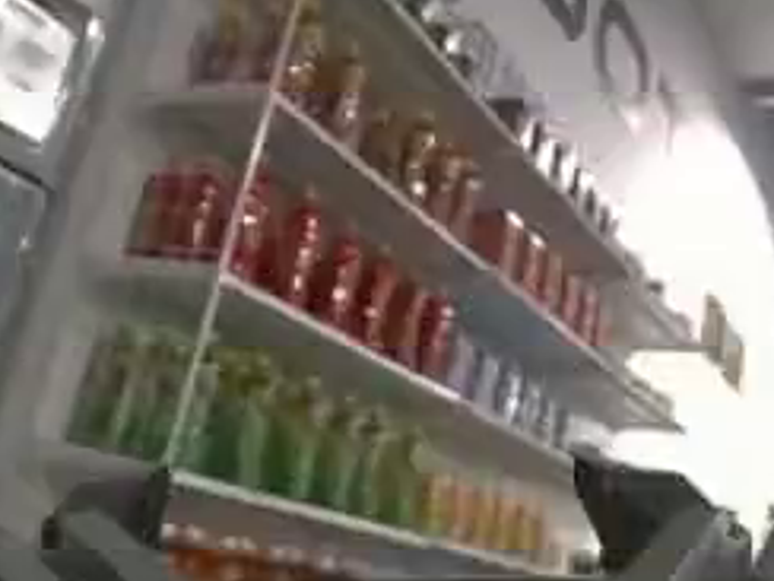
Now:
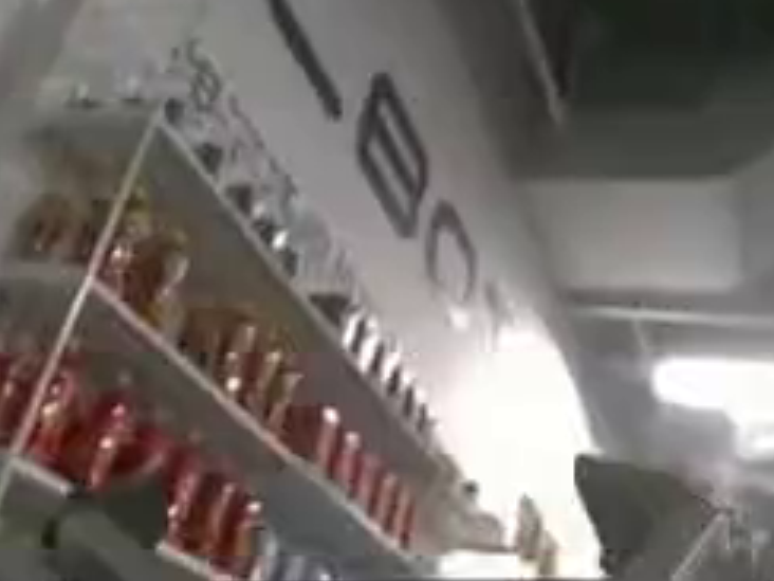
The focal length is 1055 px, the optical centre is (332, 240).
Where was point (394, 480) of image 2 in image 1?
[581, 282]
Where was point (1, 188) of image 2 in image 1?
[175, 13]
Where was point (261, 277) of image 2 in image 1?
[438, 84]
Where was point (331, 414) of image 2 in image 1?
[515, 218]
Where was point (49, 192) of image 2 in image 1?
[221, 12]
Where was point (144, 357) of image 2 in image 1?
[331, 169]
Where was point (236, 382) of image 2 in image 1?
[421, 190]
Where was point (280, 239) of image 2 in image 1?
[453, 44]
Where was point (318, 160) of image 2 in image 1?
out of view
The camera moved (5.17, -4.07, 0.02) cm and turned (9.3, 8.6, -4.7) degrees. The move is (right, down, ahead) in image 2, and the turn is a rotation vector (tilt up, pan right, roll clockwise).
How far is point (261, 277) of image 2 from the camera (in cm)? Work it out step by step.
Same point in image 1: (438, 84)
Lens distortion: small
Without the rotation = (438, 84) rotated by (-9.3, -8.6, 4.7) degrees = (284, 259)
Parallax in x = 284 - 261 = 23 px
Pixels from centre = 284 - 332 = -48 px
Depth = (focal length · move right - pixels from centre · move ahead) / parallax = (1055 · 5.17 - (-48) · 0.02) / 23 = (5454.35 - (-0.96)) / 23 = 5455.31 / 23 = 237.2 cm
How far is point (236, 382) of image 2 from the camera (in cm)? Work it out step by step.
Same point in image 1: (421, 190)
Lens distortion: small
Without the rotation = (421, 190) rotated by (-9.3, -8.6, 4.7) degrees = (259, 363)
Parallax in x = 259 - 236 = 23 px
Pixels from centre = 259 - 332 = -73 px
Depth = (focal length · move right - pixels from centre · move ahead) / parallax = (1055 · 5.17 - (-73) · 0.02) / 23 = (5454.35 - (-1.46)) / 23 = 5455.81 / 23 = 237.2 cm
